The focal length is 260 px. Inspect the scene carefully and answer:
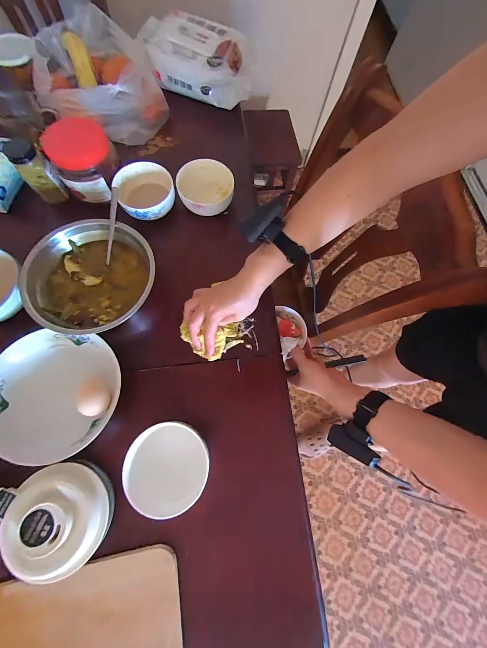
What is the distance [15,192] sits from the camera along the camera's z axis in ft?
1.584

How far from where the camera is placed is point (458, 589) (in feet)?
3.525

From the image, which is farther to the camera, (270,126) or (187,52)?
(270,126)

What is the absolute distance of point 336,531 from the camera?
3.603 feet

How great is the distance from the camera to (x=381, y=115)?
1.469ft

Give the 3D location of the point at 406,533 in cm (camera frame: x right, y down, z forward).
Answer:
(68.2, 86.2, 110.2)

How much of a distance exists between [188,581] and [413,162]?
0.579m

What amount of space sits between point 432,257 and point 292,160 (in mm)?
863

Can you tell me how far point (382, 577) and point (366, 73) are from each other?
5.278 feet

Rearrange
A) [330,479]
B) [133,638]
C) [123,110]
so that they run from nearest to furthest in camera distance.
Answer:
[133,638]
[123,110]
[330,479]

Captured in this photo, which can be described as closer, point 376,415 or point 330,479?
point 376,415

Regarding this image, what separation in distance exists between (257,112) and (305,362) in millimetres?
1147

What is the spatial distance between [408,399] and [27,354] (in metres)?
1.452

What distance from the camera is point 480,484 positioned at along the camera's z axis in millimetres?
261

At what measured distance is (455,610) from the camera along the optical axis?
1051 mm

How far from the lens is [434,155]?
231 millimetres

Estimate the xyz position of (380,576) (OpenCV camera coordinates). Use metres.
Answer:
(0.547, 0.986, 1.062)

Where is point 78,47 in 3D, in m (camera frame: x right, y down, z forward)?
(-0.350, -0.595, 0.521)

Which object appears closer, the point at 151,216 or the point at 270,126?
the point at 151,216

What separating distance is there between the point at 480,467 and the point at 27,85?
1.030 meters

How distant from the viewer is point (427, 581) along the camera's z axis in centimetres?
106.9

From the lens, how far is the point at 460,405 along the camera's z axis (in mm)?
465

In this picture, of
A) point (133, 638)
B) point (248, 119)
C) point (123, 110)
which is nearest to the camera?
point (133, 638)
